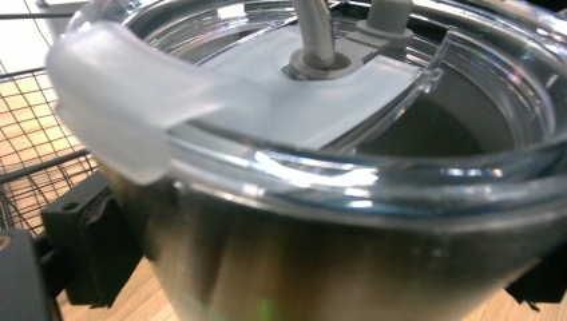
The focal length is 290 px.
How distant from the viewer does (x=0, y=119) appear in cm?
39.2

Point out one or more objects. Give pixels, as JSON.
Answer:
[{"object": "clear lid", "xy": [347, 126]}]
